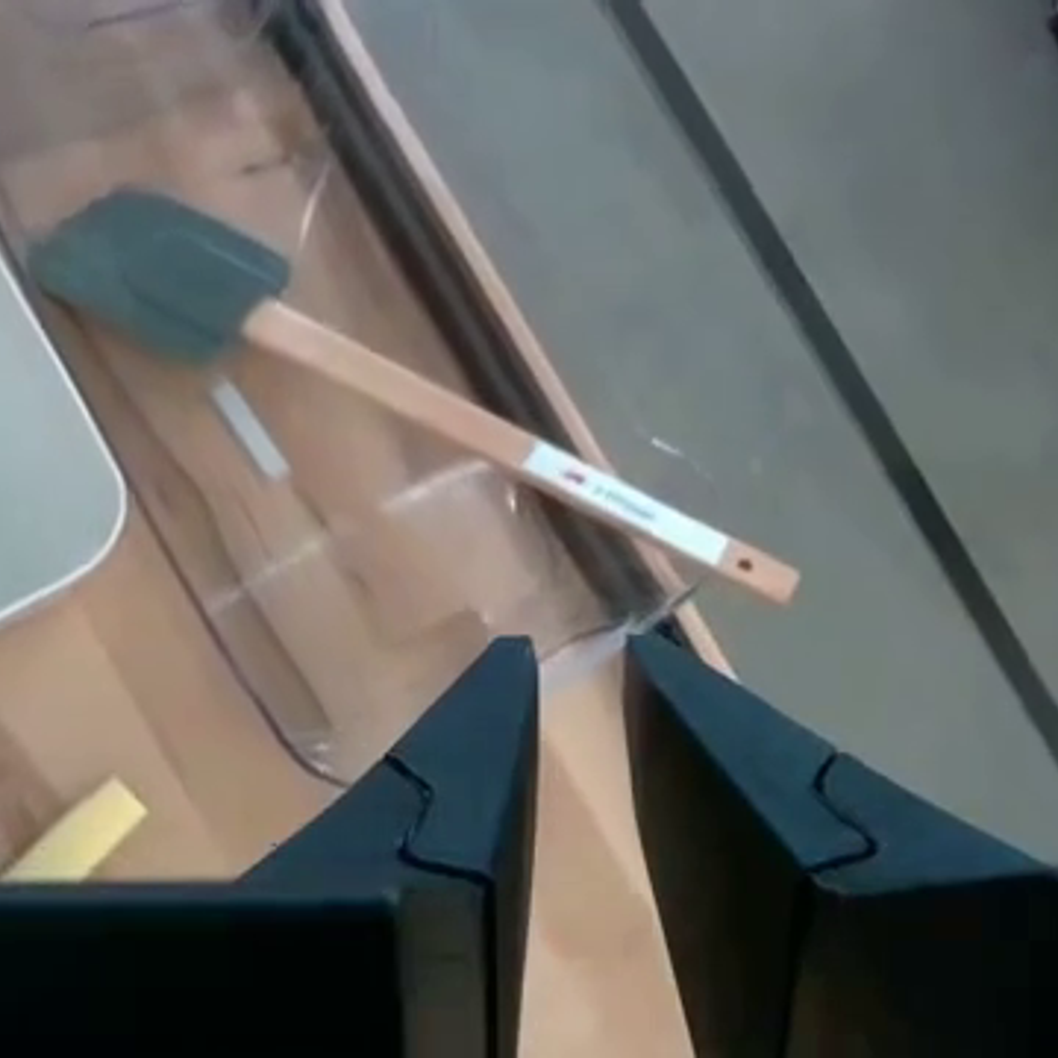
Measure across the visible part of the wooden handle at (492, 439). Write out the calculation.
Real size ~ 21.4 cm
Edge pixels: (250, 314), (791, 593)
Apparent size = sqrt((791 - 250)**2 + (593 - 314)**2) = 609 px
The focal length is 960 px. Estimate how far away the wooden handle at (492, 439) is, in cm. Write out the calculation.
Depth = focal length * real size / apparent size = 960 * 21.4 / 609 = 33.7 cm
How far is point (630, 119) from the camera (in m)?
1.623
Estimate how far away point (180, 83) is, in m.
0.405
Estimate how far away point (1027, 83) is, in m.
2.087
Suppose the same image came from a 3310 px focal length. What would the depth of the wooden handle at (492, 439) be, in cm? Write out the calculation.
Depth = focal length * real size / apparent size = 3310 * 21.4 / 609 = 116.3 cm
